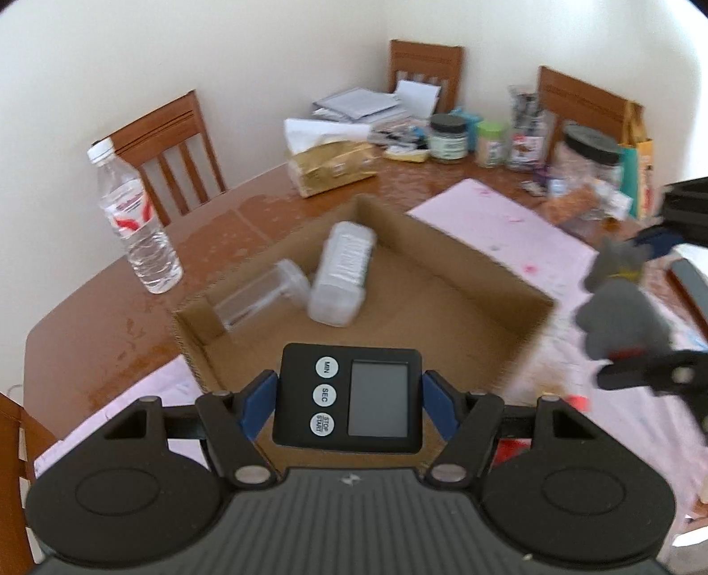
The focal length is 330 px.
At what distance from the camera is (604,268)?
0.138m

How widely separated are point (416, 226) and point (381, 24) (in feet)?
4.733

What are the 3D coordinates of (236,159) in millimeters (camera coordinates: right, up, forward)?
(-451, 499, 1165)

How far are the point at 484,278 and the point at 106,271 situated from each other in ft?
1.897

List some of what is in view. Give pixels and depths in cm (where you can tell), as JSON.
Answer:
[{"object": "open cardboard box", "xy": [444, 266], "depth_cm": 32.9}, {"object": "black digital timer", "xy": [348, 397], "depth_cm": 14.3}, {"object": "white pill bottle", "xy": [341, 279], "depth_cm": 28.2}, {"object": "gold tissue box", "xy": [332, 168], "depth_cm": 49.8}, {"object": "clear plastic jar", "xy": [261, 297]}, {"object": "water bottle", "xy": [136, 221]}]

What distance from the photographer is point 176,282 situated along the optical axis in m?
0.417

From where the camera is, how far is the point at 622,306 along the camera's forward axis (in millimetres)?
115

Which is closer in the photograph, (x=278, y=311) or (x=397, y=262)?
(x=278, y=311)

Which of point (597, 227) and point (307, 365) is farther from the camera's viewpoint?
point (597, 227)

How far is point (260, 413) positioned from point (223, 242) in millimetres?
402

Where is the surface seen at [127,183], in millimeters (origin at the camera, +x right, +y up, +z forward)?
(-263, 124, 310)

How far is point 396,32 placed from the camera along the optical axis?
1.177m

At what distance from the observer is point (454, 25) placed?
3.134 ft

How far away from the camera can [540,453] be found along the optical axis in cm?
5.9

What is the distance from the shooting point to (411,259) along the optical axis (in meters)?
0.370

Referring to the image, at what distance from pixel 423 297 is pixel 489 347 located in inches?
3.36

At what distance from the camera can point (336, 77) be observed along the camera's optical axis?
1236 millimetres

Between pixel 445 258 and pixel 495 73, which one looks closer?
pixel 445 258
